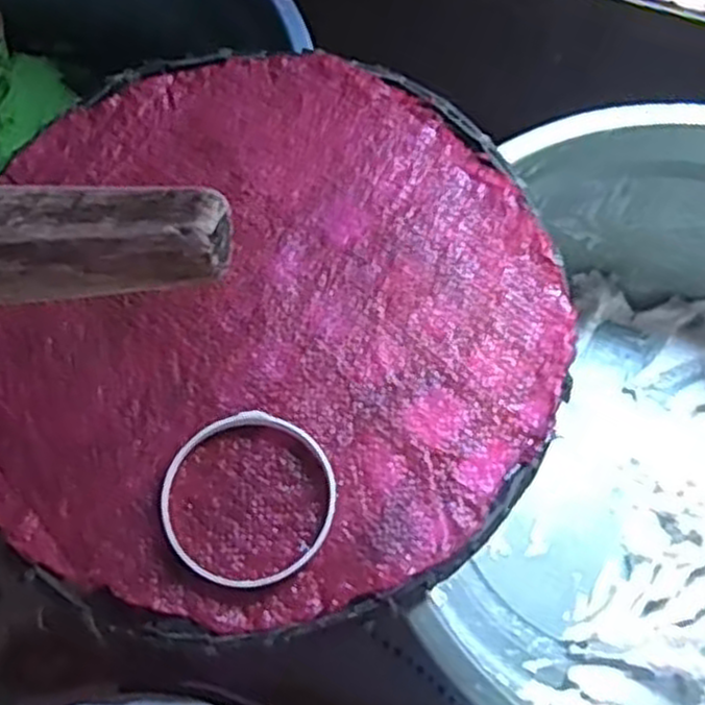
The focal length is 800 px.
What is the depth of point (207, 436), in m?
0.405
